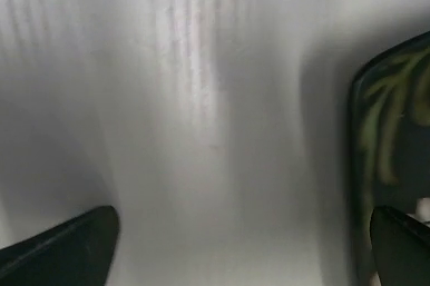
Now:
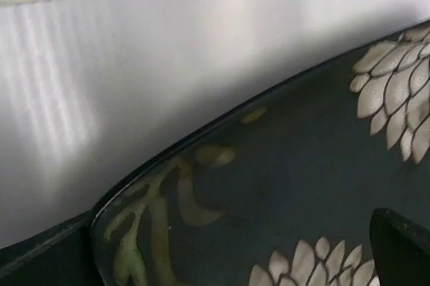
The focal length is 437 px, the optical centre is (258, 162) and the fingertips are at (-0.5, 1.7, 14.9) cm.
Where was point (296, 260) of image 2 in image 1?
out of view
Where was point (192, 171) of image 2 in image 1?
out of view
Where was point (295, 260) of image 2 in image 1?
out of view
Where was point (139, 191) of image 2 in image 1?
[400, 64]
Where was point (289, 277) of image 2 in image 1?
out of view
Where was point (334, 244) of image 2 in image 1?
out of view
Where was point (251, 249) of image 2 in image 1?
out of view
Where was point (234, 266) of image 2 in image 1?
out of view
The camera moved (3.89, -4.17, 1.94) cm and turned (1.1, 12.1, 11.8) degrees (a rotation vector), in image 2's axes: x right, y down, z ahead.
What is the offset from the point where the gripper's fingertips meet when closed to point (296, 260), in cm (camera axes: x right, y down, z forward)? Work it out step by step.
In image 1: out of view, so can't triangulate
Depth by eye ≈ 19.2 cm
Right of the camera = (x − centre x) × depth ÷ focal length = (296 − 258) × 19.2 ÷ 437 = 1.7 cm
Down from the camera = (y − centre y) × depth ÷ focal length = (260 − 162) × 19.2 ÷ 437 = 4.3 cm
Offset = (right, down, depth) − fingertips = (1.7, 4.3, 19.2) − (-0.5, 1.7, 14.9) = (2.2, 2.6, 4.3) cm
Between the fingers? no
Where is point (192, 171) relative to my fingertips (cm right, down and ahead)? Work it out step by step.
In image 1: out of view, so can't triangulate
Depth by eye ≈ 14.8 cm
Right of the camera = (x − centre x) × depth ÷ focal length = (192 − 258) × 14.8 ÷ 437 = -2.2 cm
Down from the camera = (y − centre y) × depth ÷ focal length = (171 − 162) × 14.8 ÷ 437 = 0.3 cm
Offset = (right, down, depth) − fingertips = (-2.2, 0.3, 14.8) − (-0.5, 1.7, 14.9) = (-1.7, -1.4, -0.1) cm
Between the fingers? maybe
